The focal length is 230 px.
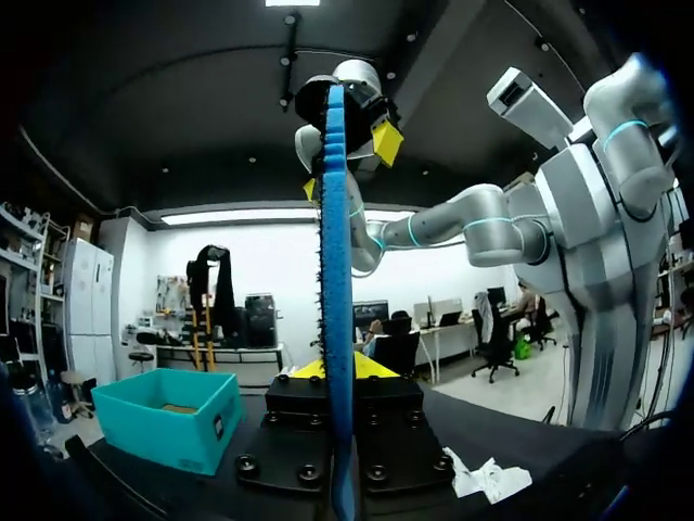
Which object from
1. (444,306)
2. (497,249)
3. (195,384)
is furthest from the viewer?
(444,306)

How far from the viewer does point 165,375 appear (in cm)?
52.3

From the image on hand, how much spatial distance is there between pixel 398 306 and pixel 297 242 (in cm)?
180.7

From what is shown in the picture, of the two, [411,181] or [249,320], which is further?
[411,181]

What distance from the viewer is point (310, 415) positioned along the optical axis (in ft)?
0.205

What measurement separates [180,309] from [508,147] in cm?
556.9

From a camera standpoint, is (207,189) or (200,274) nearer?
(200,274)

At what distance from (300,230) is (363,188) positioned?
115.2 cm

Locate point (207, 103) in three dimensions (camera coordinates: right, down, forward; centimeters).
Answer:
(-152.9, -180.4, 171.7)

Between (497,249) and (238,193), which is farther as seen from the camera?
(238,193)

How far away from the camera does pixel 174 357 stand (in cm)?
240.3

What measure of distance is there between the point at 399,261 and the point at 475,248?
3.223m

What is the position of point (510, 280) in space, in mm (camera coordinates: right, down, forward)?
(3692, 323, 4166)

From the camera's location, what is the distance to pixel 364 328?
10.265 feet

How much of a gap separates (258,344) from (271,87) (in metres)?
2.862

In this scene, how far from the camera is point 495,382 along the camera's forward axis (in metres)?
2.076

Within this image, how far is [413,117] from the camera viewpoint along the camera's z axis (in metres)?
2.319

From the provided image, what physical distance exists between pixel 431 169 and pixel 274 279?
3037 millimetres

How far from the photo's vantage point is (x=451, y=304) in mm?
3580

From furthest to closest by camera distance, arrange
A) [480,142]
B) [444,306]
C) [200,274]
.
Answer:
[444,306]
[480,142]
[200,274]

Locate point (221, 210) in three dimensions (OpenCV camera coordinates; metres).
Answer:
(-1.663, -0.755, 2.704)

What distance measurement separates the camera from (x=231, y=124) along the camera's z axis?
2.133 metres

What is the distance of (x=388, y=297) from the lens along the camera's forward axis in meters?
3.420
